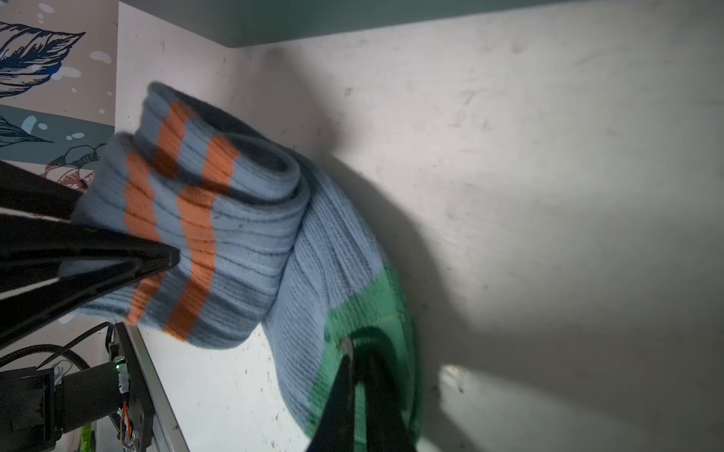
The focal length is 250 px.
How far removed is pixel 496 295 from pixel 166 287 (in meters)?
0.132

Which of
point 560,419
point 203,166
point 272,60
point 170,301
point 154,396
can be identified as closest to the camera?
point 560,419

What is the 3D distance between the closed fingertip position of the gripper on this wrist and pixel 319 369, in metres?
0.021

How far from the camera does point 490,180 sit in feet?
0.231

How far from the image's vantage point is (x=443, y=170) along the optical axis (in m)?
0.078

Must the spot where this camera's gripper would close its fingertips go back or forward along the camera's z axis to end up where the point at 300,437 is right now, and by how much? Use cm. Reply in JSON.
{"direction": "forward", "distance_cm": 3.6}

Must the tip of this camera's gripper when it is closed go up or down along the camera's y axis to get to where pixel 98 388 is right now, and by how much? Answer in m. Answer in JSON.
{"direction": "down", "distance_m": 0.150}

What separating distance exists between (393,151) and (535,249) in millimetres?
51

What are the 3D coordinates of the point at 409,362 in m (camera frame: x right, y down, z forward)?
(0.016, 0.043, 0.083)

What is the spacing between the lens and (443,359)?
8.3 cm

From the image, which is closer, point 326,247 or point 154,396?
point 326,247

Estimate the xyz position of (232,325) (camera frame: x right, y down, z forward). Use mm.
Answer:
(-61, 46, 121)

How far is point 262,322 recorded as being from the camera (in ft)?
0.438

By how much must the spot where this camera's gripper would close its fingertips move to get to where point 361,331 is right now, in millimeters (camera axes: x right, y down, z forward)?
(2, -14, -4)

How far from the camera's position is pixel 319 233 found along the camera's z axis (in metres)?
0.100

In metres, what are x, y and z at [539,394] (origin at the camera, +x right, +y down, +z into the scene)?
(0.048, 0.043, 0.067)

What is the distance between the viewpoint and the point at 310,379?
0.355ft

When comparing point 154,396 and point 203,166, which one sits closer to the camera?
point 203,166

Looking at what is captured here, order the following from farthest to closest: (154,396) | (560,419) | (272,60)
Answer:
(154,396) > (272,60) > (560,419)

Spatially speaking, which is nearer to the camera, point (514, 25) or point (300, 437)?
point (514, 25)

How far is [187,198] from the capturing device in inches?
3.45

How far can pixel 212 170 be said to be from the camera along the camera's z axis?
0.285ft

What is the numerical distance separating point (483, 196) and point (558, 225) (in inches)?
0.72

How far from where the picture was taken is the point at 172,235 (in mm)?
99

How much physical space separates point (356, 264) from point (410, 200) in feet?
0.094

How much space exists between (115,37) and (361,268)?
27.42 inches

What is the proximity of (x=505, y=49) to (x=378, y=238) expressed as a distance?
6.6 centimetres
